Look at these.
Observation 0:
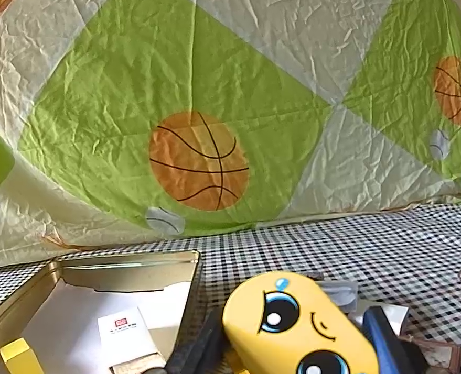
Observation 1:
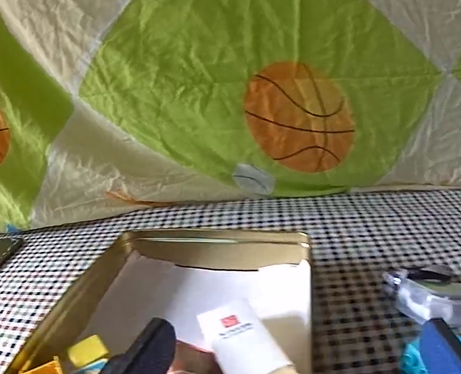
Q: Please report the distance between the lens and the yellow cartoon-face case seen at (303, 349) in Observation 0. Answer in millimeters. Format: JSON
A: {"estimate_mm": 88}
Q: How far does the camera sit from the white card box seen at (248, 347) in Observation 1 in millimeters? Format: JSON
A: {"estimate_mm": 187}
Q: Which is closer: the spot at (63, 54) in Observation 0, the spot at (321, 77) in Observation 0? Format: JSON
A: {"estimate": "spot at (63, 54) in Observation 0"}
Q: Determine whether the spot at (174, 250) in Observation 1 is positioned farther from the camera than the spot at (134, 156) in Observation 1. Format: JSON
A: {"estimate": false}
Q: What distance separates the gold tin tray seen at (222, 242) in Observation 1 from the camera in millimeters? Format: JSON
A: {"estimate_mm": 308}
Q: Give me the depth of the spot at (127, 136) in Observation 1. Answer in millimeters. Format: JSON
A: {"estimate_mm": 439}
